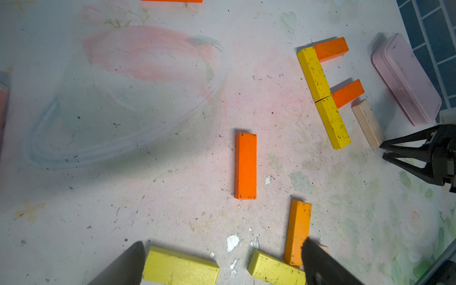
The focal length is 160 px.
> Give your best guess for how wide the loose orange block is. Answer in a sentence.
The real width of the loose orange block is roughly 3.1 cm.
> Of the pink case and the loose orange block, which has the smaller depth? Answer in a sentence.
Of the pink case and the loose orange block, the lower depth value goes to the loose orange block.
